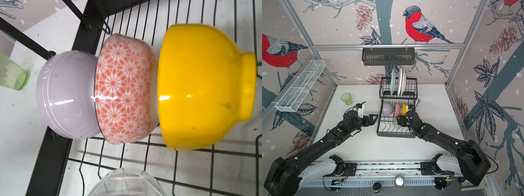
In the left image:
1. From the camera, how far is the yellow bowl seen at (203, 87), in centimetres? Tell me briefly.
Depth: 10.4 centimeters.
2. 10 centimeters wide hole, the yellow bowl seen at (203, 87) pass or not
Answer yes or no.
yes
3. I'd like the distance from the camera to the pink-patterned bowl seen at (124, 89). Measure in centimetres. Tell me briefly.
Its depth is about 13.2 centimeters.
